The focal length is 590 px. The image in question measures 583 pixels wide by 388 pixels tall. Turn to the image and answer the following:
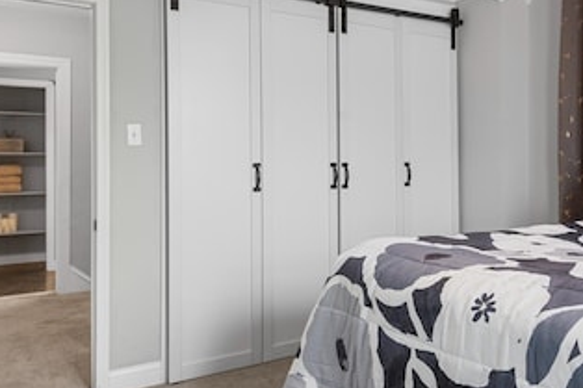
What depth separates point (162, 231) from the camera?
3304mm

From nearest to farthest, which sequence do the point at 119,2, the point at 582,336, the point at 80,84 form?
1. the point at 582,336
2. the point at 119,2
3. the point at 80,84

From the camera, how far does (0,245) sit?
7127 millimetres

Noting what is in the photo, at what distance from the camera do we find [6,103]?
718cm

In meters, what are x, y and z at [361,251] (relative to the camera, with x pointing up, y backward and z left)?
(-0.19, -2.01, -0.24)

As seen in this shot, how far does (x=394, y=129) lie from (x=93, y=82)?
6.14 feet

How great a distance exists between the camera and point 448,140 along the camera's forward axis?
4.14 meters

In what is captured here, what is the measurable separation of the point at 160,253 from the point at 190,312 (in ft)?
1.20

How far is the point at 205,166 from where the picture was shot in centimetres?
337

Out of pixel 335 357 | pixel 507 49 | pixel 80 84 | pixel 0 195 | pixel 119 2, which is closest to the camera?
pixel 335 357

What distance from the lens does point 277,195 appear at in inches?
141

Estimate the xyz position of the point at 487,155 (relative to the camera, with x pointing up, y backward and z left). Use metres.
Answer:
(0.27, -3.97, -1.36)

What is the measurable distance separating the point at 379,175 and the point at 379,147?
0.61 ft

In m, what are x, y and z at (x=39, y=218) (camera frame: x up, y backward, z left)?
(-0.25, -7.25, 2.79)

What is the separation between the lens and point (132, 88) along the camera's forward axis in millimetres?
3191

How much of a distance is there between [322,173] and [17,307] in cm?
291

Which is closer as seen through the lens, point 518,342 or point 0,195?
point 518,342

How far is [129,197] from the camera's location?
127 inches

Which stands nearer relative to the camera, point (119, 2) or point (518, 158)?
point (119, 2)

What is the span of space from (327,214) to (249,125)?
29.9 inches

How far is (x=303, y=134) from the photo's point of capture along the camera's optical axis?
3.65m

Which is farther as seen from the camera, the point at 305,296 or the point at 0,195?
the point at 0,195

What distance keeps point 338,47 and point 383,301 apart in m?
2.32
